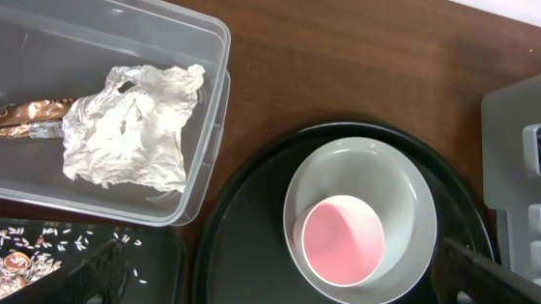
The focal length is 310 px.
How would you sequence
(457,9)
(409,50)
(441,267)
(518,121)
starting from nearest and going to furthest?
(441,267) < (518,121) < (409,50) < (457,9)

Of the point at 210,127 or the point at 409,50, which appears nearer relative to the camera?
the point at 210,127

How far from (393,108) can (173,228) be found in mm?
314

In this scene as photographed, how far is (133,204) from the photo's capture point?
0.329m

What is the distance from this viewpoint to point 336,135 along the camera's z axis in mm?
383

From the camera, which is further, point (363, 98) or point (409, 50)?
point (409, 50)

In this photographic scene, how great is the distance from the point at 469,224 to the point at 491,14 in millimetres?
347

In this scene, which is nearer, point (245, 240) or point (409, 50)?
point (245, 240)

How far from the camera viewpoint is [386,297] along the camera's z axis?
34.4 cm

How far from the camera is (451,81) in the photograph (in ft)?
1.461

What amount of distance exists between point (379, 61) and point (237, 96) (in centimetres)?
20.6

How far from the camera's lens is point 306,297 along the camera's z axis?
344mm

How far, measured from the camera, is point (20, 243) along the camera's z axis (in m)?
0.303

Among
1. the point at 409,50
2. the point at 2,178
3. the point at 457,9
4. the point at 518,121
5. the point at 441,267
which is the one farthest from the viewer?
the point at 457,9

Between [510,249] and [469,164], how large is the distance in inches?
4.54

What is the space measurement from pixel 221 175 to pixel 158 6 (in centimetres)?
18.0

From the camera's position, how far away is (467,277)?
0.076 m

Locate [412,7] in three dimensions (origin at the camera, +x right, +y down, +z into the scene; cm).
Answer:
(21.4, -21.9, 46.0)

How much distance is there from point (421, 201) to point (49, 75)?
0.445 metres

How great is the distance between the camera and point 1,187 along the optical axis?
30.5cm

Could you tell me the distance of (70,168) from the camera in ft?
0.987

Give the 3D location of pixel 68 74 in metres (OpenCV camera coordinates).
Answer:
(-0.219, -0.084, 0.344)

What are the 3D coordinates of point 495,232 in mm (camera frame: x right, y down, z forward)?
(293, 105, 396)
